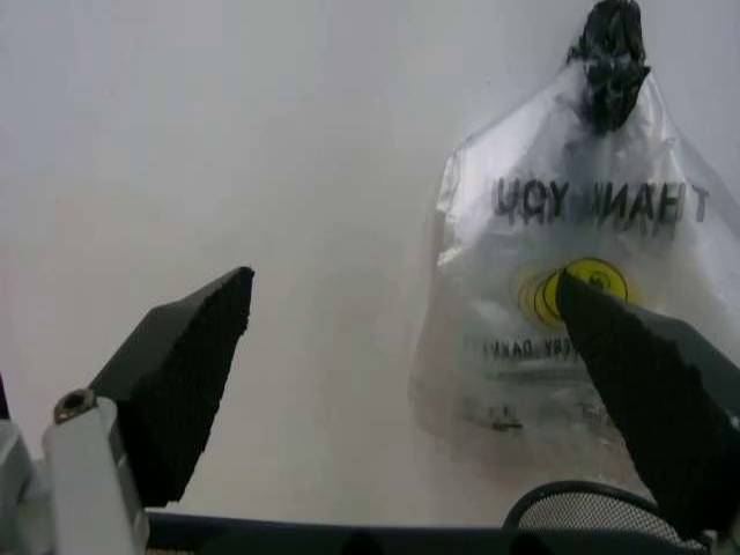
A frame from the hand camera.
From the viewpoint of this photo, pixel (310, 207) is 18.9 in away.
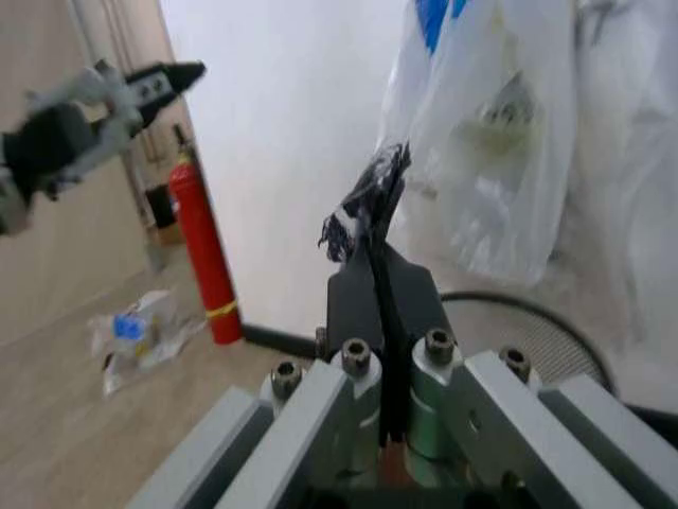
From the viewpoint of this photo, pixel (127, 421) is 36.8 in away.
